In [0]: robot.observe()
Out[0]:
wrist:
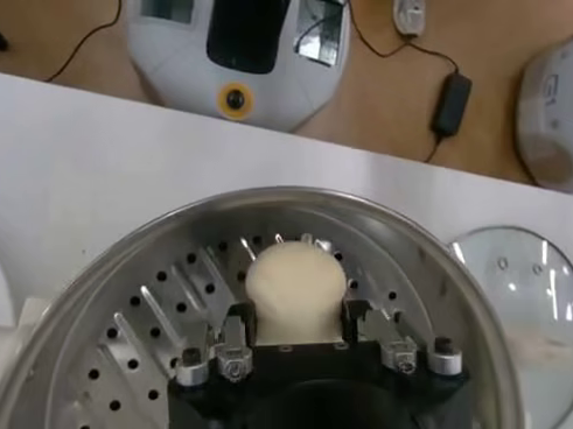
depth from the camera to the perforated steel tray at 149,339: 252 mm.
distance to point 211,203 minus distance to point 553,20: -1326 mm.
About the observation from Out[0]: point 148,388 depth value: 251 mm.
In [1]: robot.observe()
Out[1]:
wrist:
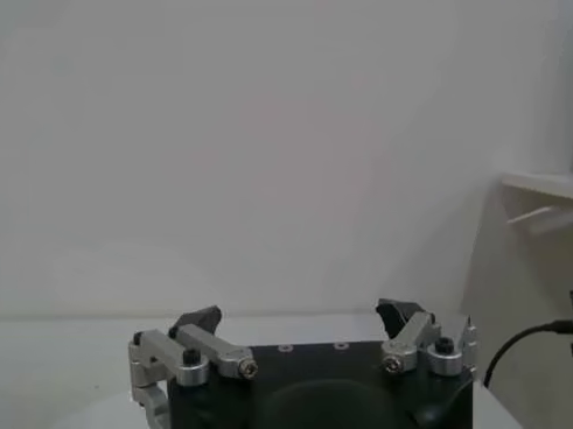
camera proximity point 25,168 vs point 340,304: Point 25,168.
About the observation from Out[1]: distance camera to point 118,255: 535 mm.
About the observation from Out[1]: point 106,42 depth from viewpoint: 467 mm.
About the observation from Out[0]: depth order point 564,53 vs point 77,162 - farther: Point 564,53.
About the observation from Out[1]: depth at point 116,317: 559 mm.
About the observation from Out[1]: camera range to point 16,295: 531 mm.
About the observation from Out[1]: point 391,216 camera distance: 573 mm.
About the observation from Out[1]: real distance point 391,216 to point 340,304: 158 mm.
